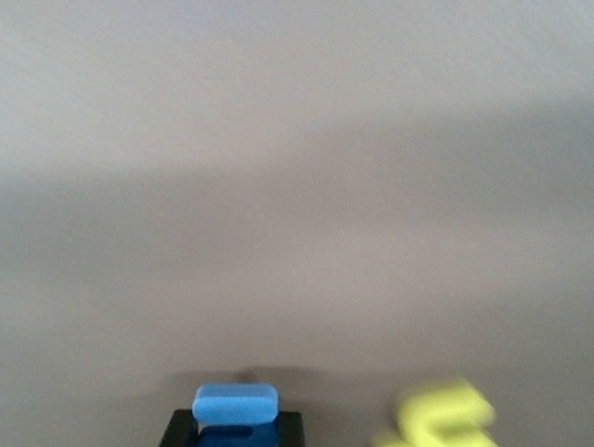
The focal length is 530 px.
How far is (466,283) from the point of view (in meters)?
0.160

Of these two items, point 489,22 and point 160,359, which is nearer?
point 489,22

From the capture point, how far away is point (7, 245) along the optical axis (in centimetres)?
16.1

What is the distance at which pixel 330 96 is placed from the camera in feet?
0.494

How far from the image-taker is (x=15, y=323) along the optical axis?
166 millimetres

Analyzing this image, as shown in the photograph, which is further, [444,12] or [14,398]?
[14,398]

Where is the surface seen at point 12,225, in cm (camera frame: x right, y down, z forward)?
(-8.9, 0.1, 15.9)

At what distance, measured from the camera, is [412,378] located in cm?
16.6

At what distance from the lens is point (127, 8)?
147 mm

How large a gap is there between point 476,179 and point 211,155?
7.7 centimetres

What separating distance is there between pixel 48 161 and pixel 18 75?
26 millimetres

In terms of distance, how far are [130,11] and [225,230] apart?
67 millimetres

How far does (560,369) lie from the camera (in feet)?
0.539

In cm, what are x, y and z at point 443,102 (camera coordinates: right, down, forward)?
(4.0, -3.3, 15.0)

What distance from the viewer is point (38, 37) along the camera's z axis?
5.86 inches

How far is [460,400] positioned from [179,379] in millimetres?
90

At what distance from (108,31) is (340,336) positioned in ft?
0.369

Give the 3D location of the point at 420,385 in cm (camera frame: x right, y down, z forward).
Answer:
(3.9, 5.2, 16.6)

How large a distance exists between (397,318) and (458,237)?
0.100ft

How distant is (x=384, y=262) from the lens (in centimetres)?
15.9
